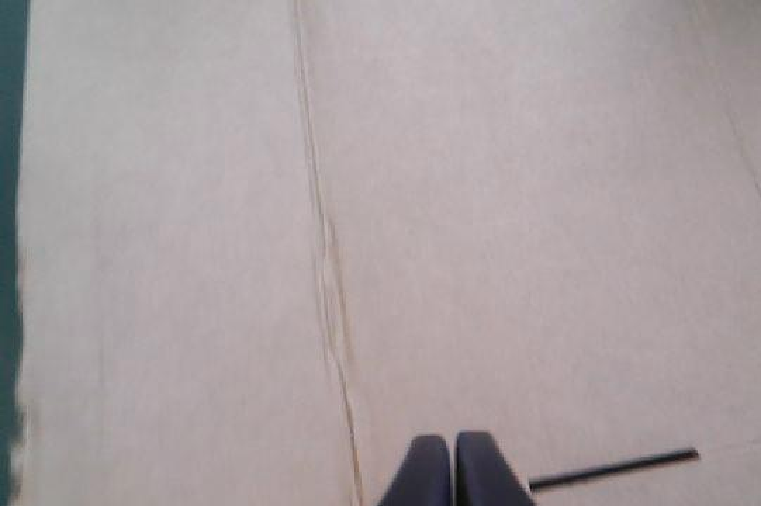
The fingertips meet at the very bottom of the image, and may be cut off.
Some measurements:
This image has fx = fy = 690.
1. With a tolerance of 2.5 cm, is the gripper pointed at the board at [563, 212]? Return a boolean.
False
2. Work out how far the board at [563, 212] is from the camera's viewpoint. Report lengths in cm.
31.4 cm.
